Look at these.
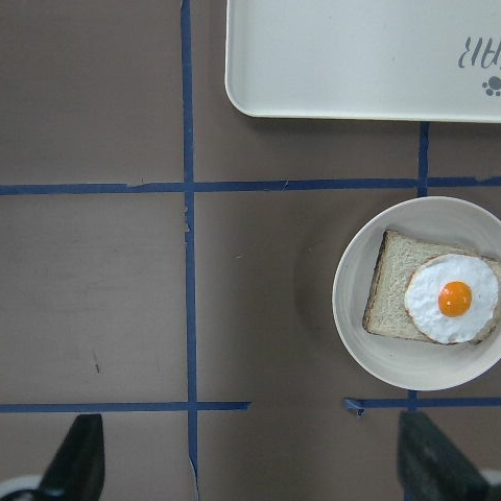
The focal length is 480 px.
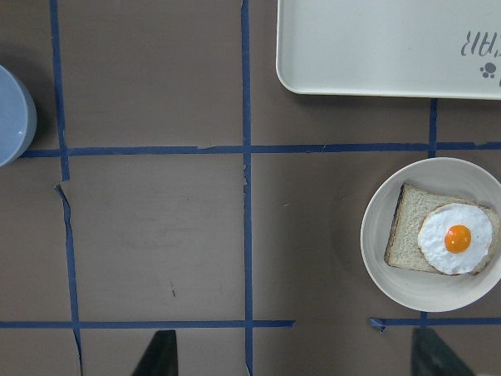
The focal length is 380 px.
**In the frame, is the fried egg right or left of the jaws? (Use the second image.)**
right

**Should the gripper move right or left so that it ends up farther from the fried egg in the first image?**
left

